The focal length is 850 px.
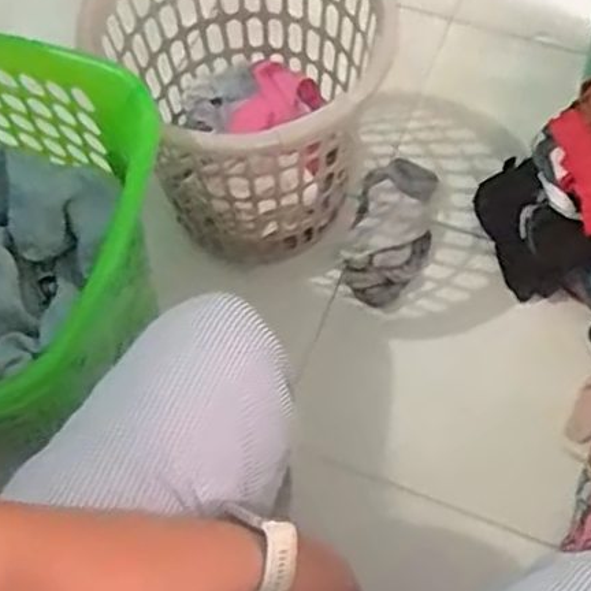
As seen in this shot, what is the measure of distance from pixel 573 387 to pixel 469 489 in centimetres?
20.1

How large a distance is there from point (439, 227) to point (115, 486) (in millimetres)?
763

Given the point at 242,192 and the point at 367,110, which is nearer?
the point at 242,192

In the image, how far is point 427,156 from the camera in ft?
4.35

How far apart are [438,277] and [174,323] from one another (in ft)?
2.02

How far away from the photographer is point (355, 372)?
1.18 metres

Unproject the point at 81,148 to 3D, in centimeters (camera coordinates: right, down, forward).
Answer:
(-24.5, -16.8, 96.9)

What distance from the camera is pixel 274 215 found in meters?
1.12

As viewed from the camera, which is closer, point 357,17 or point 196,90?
point 357,17

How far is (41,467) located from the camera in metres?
0.61

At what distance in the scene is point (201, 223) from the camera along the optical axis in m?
1.19

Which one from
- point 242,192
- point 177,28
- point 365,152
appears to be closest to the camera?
point 242,192

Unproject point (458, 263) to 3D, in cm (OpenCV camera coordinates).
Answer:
(23.6, -4.6, 122.3)

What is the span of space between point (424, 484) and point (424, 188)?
445 mm

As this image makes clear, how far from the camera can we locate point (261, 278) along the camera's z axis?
1.22 metres

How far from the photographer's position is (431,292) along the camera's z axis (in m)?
1.21

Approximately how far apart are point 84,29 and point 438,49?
24.44 inches

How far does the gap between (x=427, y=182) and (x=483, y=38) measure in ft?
0.98

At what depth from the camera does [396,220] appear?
1.20m

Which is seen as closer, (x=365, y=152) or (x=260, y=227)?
(x=260, y=227)

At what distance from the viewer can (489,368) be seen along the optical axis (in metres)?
1.17

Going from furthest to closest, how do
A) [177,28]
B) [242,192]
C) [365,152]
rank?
[365,152], [177,28], [242,192]

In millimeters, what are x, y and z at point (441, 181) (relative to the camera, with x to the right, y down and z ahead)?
(225, -176, 1306)
